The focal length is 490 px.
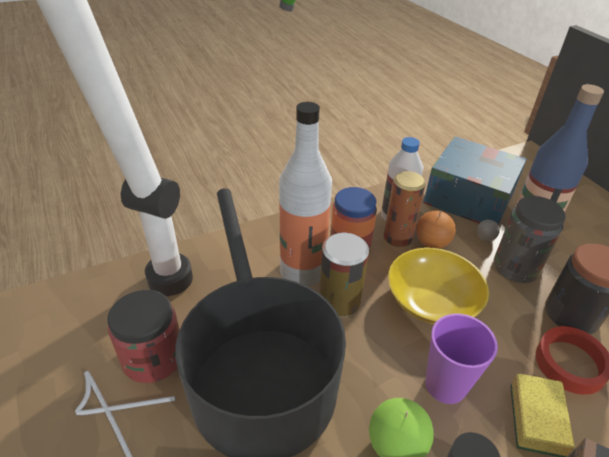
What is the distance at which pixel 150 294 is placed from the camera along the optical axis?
649mm

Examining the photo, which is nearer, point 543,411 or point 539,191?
point 543,411

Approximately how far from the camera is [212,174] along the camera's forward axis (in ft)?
7.818

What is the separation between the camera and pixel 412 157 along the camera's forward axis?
83.9 centimetres

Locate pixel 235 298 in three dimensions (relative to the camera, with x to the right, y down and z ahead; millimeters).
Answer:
(-93, 95, 668)

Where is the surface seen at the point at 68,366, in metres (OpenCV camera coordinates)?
(-0.323, 0.189, 0.682)

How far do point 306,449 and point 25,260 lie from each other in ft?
5.612

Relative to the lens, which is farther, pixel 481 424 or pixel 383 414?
pixel 481 424

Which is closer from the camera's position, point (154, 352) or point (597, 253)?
point (154, 352)

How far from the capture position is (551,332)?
0.713m

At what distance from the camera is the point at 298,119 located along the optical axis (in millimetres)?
630

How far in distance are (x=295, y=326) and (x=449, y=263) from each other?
28.7 centimetres

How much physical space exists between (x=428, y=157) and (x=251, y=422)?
7.292ft

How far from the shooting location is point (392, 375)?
682 mm

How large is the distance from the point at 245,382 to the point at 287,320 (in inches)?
4.03

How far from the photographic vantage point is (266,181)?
235.3 centimetres

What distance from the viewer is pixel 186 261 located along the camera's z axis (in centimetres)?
78.8
